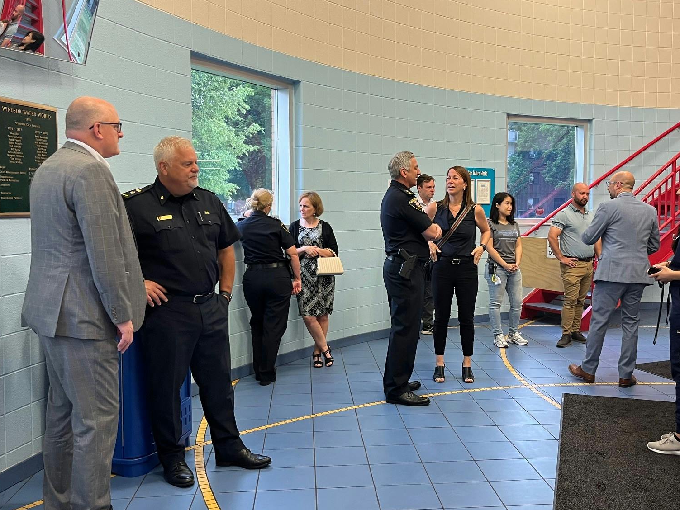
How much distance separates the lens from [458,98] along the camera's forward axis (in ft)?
26.2

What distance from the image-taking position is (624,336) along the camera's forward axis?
212 inches

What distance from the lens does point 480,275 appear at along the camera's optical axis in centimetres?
824

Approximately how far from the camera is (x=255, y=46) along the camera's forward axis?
5.77 m

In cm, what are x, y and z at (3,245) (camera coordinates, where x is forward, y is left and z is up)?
(356, 180, 5)

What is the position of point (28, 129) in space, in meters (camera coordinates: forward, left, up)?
(3.67, 1.74, 0.71)

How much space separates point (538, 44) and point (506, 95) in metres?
0.89

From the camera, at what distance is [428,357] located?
654 cm

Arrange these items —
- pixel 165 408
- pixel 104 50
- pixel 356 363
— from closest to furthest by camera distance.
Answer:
pixel 165 408 → pixel 104 50 → pixel 356 363

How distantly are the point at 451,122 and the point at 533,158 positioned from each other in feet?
5.31

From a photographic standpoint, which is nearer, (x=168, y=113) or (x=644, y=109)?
(x=168, y=113)

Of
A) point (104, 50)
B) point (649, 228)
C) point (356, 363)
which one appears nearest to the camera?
point (104, 50)

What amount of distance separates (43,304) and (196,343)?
40.3 inches

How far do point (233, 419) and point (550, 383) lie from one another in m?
2.94

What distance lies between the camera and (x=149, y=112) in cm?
482

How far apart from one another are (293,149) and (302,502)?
3.87 metres

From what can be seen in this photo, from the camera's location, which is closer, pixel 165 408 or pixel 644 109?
pixel 165 408

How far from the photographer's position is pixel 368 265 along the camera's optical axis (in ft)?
24.0

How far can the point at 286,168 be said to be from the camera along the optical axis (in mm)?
6456

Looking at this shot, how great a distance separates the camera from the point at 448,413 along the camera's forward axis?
474 centimetres

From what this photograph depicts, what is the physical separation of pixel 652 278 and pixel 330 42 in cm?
390

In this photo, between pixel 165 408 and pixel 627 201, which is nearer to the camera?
pixel 165 408

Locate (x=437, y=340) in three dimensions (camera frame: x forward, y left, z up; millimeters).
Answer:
(5556, -849, -740)
